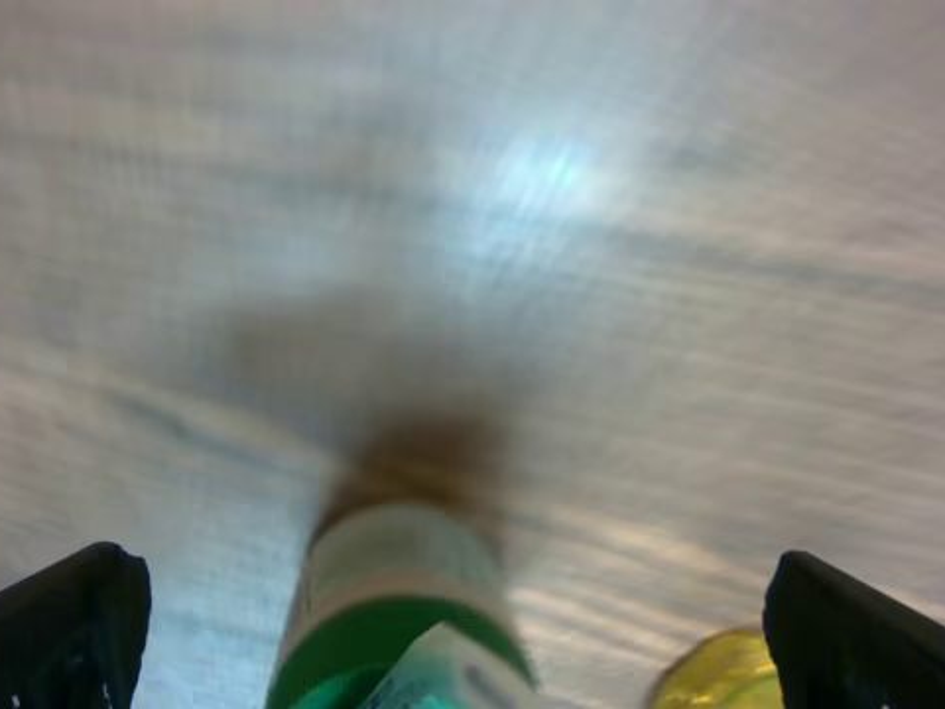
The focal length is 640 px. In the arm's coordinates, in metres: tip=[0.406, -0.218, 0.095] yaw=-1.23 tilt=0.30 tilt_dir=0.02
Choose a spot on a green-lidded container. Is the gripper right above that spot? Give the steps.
Green-lidded container: at (402, 578)
Going straight down, the gripper lands at: (410, 402)
Gap right in the image: about -0.004 m
Gap up in the image: about -0.032 m
Image right, in the arm's axes = (cos(yaw), sin(yaw)) = (cos(-1.23), sin(-1.23)) = (0.334, -0.942)
Image up, in the arm's axes = (-sin(yaw), cos(yaw)) = (0.942, 0.334)
Move = gap right * image right + gap up * image up = -0.004 * (0.334, -0.942) + (-0.032) * (0.942, 0.334) = (-0.031, -0.007) m
Target = tip + move = (0.406, -0.218) + (-0.031, -0.007) = (0.375, -0.225) m
Distance to move = sqrt((-0.031)^2 + (-0.007)^2) = 0.032 m
Lined up (within 0.02 m)? 0.032 >= 0.02, so no
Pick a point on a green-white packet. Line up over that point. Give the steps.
Green-white packet: at (455, 672)
Going straight down, the gripper lands at: (410, 402)
Gap right in the image: about 0.005 m
Gap up in the image: about -0.029 m
Image right, in the arm's axes = (cos(yaw), sin(yaw)) = (cos(-1.23), sin(-1.23)) = (0.334, -0.942)
Image up, in the arm's axes = (-sin(yaw), cos(yaw)) = (0.942, 0.334)
Move = gap right * image right + gap up * image up = 0.005 * (0.334, -0.942) + (-0.029) * (0.942, 0.334) = (-0.026, -0.014) m
Target = tip + move = (0.406, -0.218) + (-0.026, -0.014) = (0.380, -0.232) m
Distance to move = sqrt((-0.026)^2 + (-0.014)^2) = 0.030 m
Lined up already (within 0.02 m)? 0.030 >= 0.02, so no
